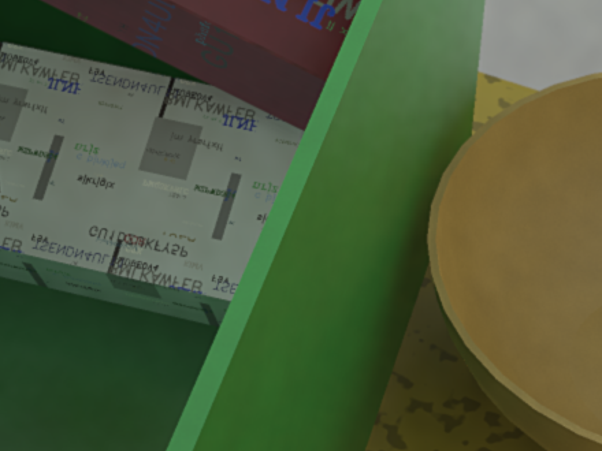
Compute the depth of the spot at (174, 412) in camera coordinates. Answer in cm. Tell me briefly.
68.3 centimetres, roughly.
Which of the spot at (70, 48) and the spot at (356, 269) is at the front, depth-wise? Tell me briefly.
Pretty sure it's the spot at (356, 269).
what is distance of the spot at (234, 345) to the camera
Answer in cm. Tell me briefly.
I'd say 42.4 centimetres.
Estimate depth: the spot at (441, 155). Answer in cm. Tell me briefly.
Roughly 70.5 centimetres.
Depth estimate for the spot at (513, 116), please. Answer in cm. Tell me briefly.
About 70.0 centimetres from the camera.
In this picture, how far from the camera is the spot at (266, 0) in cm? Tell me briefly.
Somewhere near 66.9 centimetres.
